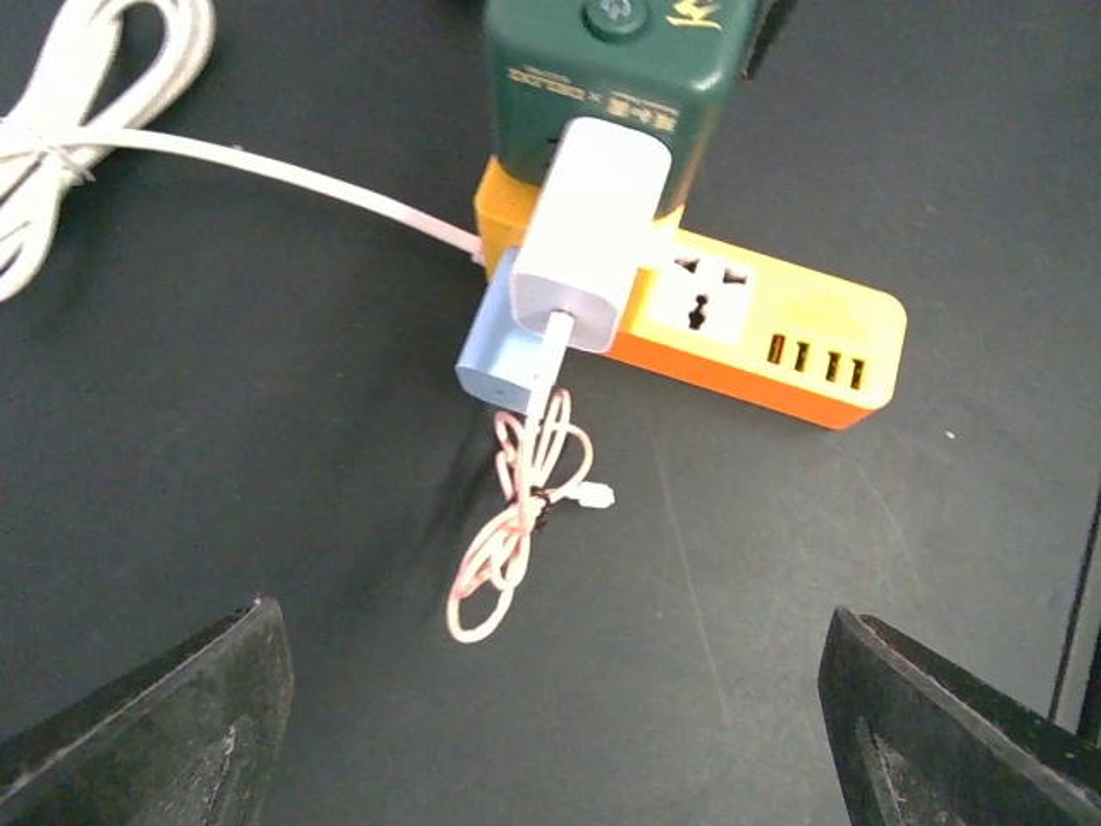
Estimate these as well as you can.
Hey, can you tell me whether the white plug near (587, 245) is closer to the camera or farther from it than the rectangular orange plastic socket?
Closer.
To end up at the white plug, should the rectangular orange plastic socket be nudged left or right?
Left.
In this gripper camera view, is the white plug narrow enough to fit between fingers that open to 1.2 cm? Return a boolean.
False
